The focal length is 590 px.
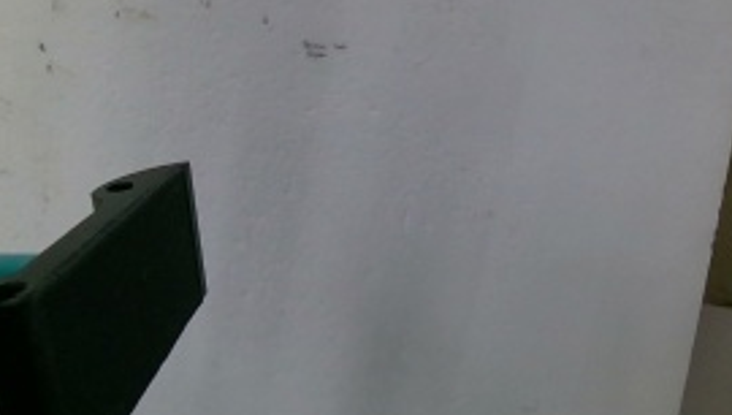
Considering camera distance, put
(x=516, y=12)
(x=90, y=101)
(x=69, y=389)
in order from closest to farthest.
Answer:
(x=69, y=389)
(x=516, y=12)
(x=90, y=101)

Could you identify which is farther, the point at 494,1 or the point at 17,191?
the point at 17,191

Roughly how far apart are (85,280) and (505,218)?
0.569 ft

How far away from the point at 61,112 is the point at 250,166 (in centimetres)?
7.5

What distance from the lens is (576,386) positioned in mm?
233

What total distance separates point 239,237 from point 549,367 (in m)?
0.132

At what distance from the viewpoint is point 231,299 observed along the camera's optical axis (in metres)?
0.240

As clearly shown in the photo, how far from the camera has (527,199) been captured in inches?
8.75

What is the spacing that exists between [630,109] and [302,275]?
0.141 meters

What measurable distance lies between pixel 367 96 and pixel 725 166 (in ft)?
0.458

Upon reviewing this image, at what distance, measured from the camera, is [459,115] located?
8.63 inches

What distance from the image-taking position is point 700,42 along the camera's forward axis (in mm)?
206

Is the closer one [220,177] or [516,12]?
[516,12]

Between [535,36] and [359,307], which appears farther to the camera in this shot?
[359,307]

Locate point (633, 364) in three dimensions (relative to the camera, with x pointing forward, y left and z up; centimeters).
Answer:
(23.0, -10.7, -6.3)

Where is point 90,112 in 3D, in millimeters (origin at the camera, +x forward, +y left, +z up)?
(232, 104, 37)

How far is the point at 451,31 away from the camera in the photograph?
21.4 cm

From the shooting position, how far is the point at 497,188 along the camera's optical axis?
223mm

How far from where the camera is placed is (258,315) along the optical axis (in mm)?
240

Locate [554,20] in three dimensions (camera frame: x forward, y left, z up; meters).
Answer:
(0.210, -0.070, 0.069)

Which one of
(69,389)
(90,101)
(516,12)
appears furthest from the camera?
(90,101)

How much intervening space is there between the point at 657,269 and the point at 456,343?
0.275ft

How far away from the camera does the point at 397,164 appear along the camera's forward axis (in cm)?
22.5
